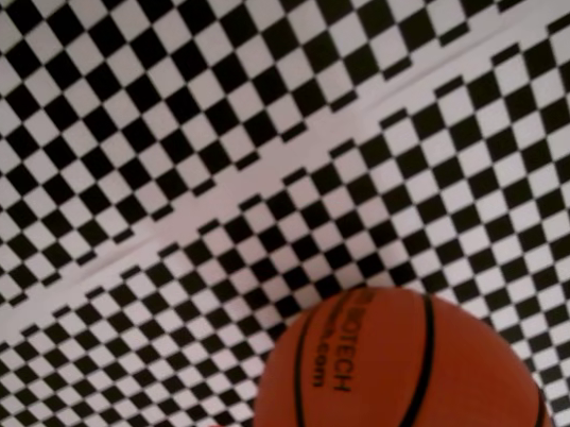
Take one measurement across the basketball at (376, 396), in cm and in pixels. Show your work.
Real span ~ 5.0 cm
Edges: (258, 396), (542, 396)
Span in pixels = 542 - 258 = 284 px
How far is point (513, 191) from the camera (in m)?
0.089
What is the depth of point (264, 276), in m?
0.100
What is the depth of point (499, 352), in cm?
6.3
